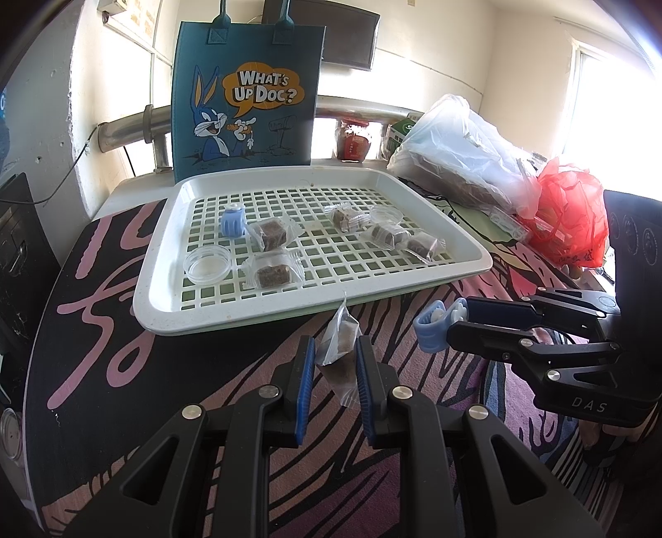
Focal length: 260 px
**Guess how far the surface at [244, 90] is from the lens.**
32.3 centimeters

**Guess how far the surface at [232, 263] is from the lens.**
20.4 centimeters

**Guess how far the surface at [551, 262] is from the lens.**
31.7 centimeters

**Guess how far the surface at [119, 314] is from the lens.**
15.3 centimeters

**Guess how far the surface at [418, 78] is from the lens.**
144.1 centimeters

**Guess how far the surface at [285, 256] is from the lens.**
19.0 centimeters

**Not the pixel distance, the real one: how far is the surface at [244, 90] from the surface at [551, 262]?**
59.8 centimeters

